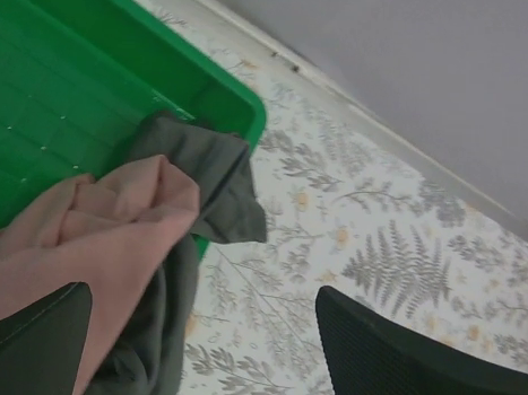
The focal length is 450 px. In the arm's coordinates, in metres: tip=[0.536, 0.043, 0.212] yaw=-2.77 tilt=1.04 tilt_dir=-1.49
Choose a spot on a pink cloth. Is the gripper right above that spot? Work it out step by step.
Pink cloth: pixel (103, 234)
Spot straight below the gripper: (142, 290)
Error right in the image: about -0.017 m
Error up in the image: about 0.026 m
Image right, in the arm's axes = (cos(yaw), sin(yaw)) = (cos(-2.77), sin(-2.77)) = (-0.932, -0.363)
Image up, in the arm's axes = (-sin(yaw), cos(yaw)) = (0.363, -0.932)
Move = error right * image right + error up * image up = -0.017 * (-0.932, -0.363) + 0.026 * (0.363, -0.932) = (0.025, -0.018) m
Goal = tip + move = (0.536, 0.043) + (0.025, -0.018) = (0.561, 0.025) m
Distance to move = sqrt(0.025^2 + (-0.018)^2) = 0.031 m
Lined up (within 0.02 m)? 0.031 >= 0.02, so no
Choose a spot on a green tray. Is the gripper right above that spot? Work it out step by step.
Green tray: pixel (13, 78)
Spot straight below the gripper: (142, 290)
Error right in the image: about -0.056 m
Error up in the image: about 0.145 m
Image right, in the arm's axes = (cos(yaw), sin(yaw)) = (cos(-2.77), sin(-2.77)) = (-0.932, -0.363)
Image up, in the arm's axes = (-sin(yaw), cos(yaw)) = (0.363, -0.932)
Move = error right * image right + error up * image up = -0.056 * (-0.932, -0.363) + 0.145 * (0.363, -0.932) = (0.105, -0.115) m
Goal = tip + move = (0.536, 0.043) + (0.105, -0.115) = (0.641, -0.072) m
Distance to move = sqrt(0.105^2 + (-0.115)^2) = 0.156 m
Lined up (within 0.02 m)? 0.156 >= 0.02, so no
